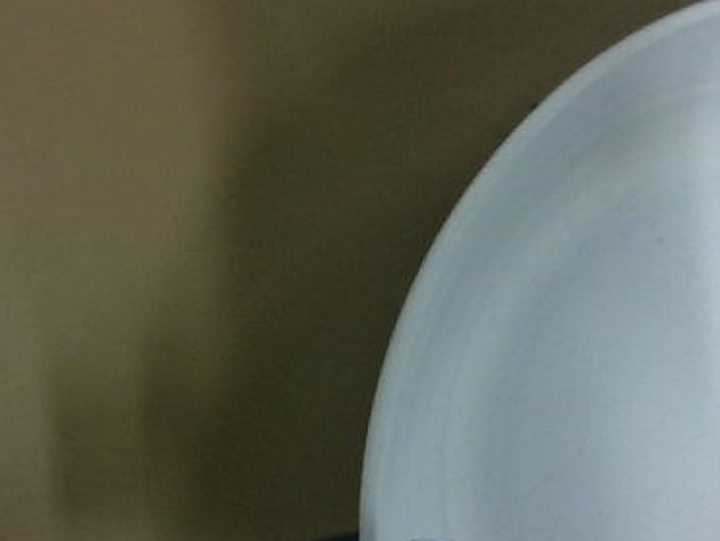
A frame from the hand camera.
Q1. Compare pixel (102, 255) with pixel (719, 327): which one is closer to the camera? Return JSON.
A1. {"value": "pixel (102, 255)"}

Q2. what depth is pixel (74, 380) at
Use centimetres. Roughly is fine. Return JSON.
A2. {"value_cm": 17}

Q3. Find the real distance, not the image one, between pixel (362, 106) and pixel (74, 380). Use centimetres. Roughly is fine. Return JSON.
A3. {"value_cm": 8}

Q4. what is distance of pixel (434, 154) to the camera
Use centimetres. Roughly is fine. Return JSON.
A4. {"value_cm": 19}

